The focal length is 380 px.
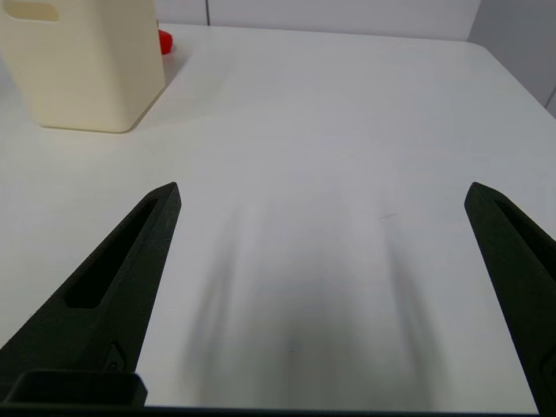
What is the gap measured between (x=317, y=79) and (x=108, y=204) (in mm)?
295

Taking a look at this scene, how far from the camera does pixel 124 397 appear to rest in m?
0.059

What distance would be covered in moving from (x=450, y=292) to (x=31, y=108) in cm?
35.0

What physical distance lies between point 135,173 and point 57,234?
0.245ft

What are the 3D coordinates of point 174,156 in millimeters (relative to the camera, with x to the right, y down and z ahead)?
(-85, -43, 307)

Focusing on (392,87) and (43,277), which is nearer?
(43,277)

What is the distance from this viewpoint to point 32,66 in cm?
29.3

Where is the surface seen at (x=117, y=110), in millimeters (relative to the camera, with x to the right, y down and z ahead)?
(-136, -83, 319)

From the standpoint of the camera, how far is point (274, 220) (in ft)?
0.816

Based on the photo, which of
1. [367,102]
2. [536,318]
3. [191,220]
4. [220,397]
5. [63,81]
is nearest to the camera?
[536,318]

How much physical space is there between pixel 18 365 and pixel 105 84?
28.3 cm

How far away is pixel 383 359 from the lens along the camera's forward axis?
17.4 cm

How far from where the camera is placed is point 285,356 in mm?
174

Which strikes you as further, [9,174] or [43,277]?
[9,174]

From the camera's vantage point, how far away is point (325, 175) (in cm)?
29.2

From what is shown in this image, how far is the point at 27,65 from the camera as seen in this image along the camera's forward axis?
0.292m

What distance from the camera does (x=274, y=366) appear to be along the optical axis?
0.170m

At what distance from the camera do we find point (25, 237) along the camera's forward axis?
0.753 ft

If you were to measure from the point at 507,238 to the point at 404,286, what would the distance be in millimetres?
115

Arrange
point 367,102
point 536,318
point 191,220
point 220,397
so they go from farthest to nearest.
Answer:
point 367,102 → point 191,220 → point 220,397 → point 536,318

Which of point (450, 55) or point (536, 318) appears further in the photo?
point (450, 55)

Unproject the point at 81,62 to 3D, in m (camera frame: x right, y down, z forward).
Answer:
(-0.151, -0.112, 0.290)

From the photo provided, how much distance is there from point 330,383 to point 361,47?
0.518 metres
